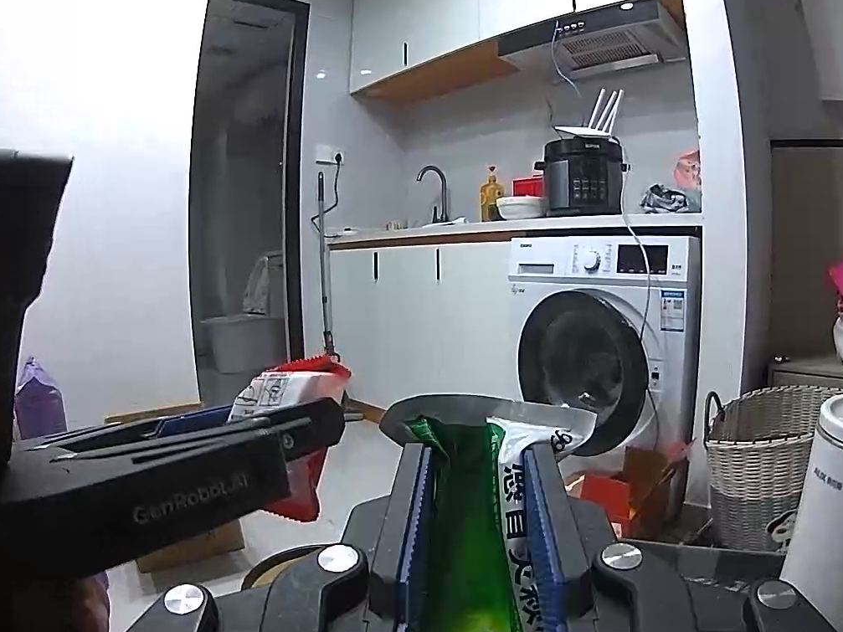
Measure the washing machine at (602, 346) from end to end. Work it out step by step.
Physical size ≈ 61.5 cm
Endpoints: (602, 455), (604, 236)
Apparent size = √((604 - 602)² + (455 - 236)²) = 219 px
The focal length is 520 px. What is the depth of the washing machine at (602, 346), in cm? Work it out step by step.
Distance from the camera = focal length · physical size / apparent size = 520 · 61.5 / 219 = 146.0 cm
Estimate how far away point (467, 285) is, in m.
1.87
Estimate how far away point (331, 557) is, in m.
0.08
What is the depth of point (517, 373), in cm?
159.6
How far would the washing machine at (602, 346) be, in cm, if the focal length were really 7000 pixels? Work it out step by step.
Distance from the camera = focal length · physical size / apparent size = 7000 · 61.5 / 219 = 1965.8 cm
